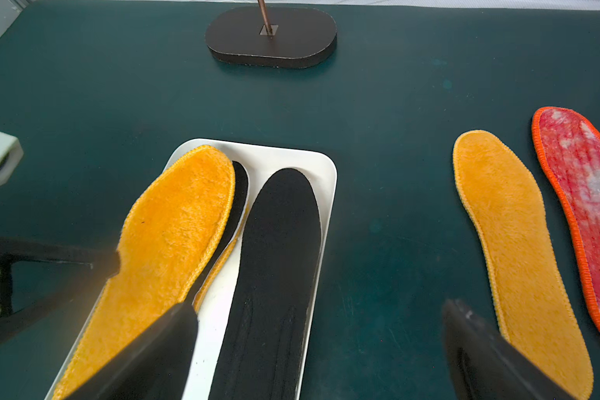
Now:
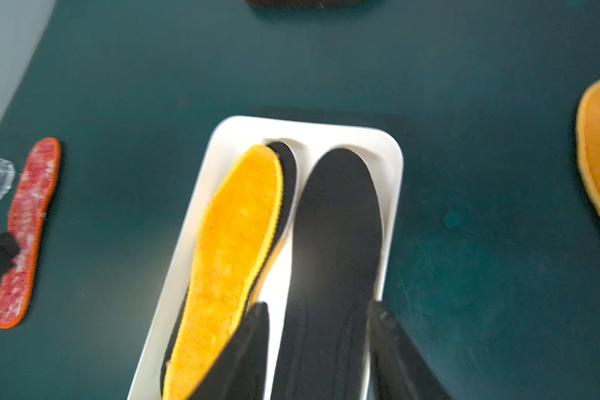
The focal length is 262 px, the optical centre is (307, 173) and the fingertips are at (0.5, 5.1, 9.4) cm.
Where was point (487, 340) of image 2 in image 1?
[403, 321]
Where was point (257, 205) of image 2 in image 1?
[205, 205]
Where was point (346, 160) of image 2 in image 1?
[293, 178]
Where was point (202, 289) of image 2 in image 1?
[127, 289]
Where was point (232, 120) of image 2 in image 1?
[191, 140]
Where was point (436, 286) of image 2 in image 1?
[364, 280]
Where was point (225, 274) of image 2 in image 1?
[159, 274]
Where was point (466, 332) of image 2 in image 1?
[387, 316]
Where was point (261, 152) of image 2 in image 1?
[214, 154]
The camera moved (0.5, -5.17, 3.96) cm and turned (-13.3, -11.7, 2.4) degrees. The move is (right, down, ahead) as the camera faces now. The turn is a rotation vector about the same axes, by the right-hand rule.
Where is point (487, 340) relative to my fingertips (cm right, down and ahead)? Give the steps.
Same point in image 1: (403, 321)
Lens distortion: small
Without the rotation = (403, 321) rotated by (13.3, 11.7, -2.4) degrees = (461, 254)
Shift in y = 254 - 340 = -86 px
Pixels from centre = 254 - 173 = 81 px
Depth = (focal length * move down - pixels from centre * move ahead) / shift = (262 * (-5.17) - 81 * 3.96) / (-86) = (-1354.54 - 320.76) / (-86) = -1675.3 / (-86) = 19.5 cm
Right of the camera: about 13.5 cm
Down from the camera: about 11.7 cm
Offset = (right, down, depth) - fingertips = (13.5, 11.7, 19.5) - (0.5, 5.1, 9.4) = (13.0, 6.6, 10.1) cm
Between the fingers? no
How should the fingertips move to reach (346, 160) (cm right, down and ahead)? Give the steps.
Same point in image 1: (293, 178)
Lens distortion: small
Without the rotation = (293, 178) rotated by (13.3, 11.7, -2.4) degrees = (346, 115)
Shift in y = 115 - 160 = -45 px
Pixels from centre = 115 - 173 = -58 px
Depth = (focal length * move down - pixels from centre * move ahead) / shift = (262 * (-5.17) - (-58) * 3.96) / (-45) = (-1354.54 - (-229.68)) / (-45) = -1124.86 / (-45) = 25.0 cm
Right of the camera = (x - centre x) * depth / focal length = (346 - 307) * 25.0 / 262 = 3.7 cm
Down from the camera = (y - centre y) * depth / focal length = (160 - 173) * 25.0 / 262 = -1.2 cm
Offset = (right, down, depth) - fingertips = (3.7, -1.2, 25.0) - (0.5, 5.1, 9.4) = (3.2, -6.3, 15.6) cm
Between the fingers? no
